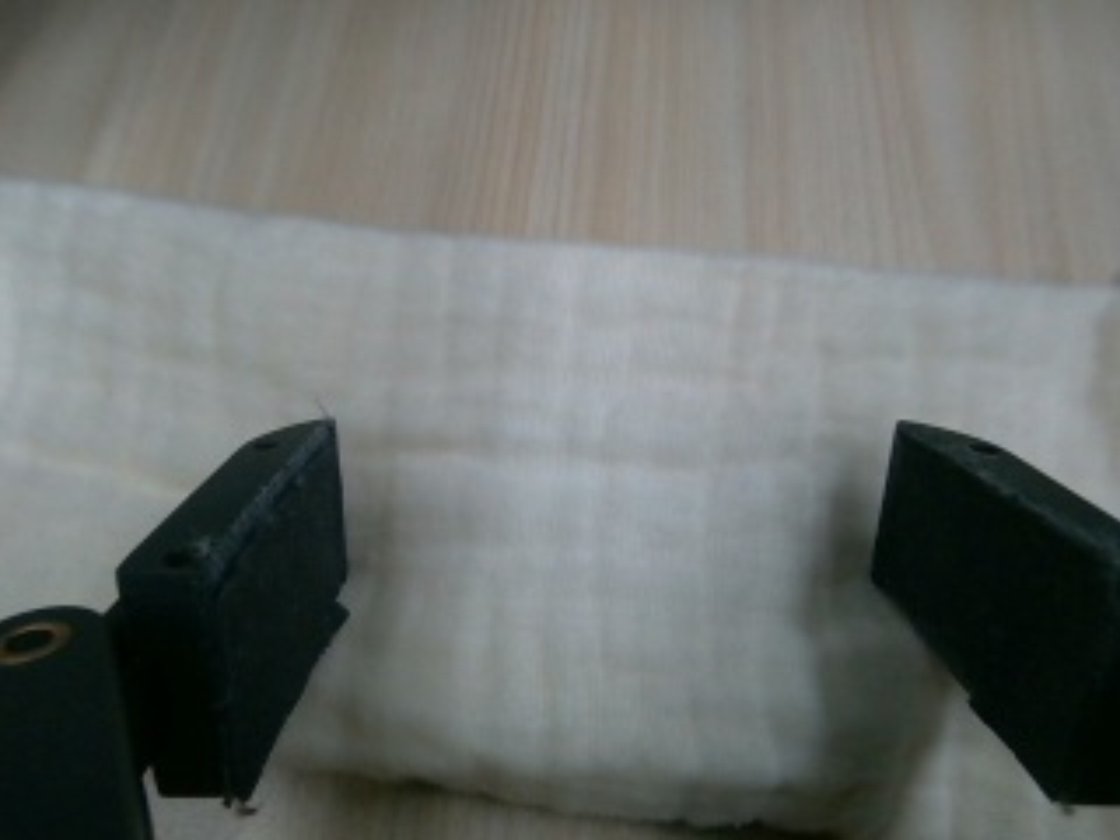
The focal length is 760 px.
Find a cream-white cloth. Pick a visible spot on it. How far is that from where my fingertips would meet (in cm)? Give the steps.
Where the fingertips would meet: at (611, 470), depth ~ 11.4 cm
Cream-white cloth: at (624, 652), depth ~ 10.6 cm
Ahead = object depth - fingertip depth = 10.6 - 11.4 = -0.8 cm
Right of the fingertips ~ 0.1 cm
Down from the fingertips ~ 2.5 cm
Straight-line distance = sqrt(ahead**2 + right**2 + down**2) = sqrt((-0.8)**2 + 0.1**2 + 2.5**2) = 2.6 cm
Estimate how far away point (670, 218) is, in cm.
13.6
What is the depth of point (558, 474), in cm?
11.6
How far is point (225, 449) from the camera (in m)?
0.116
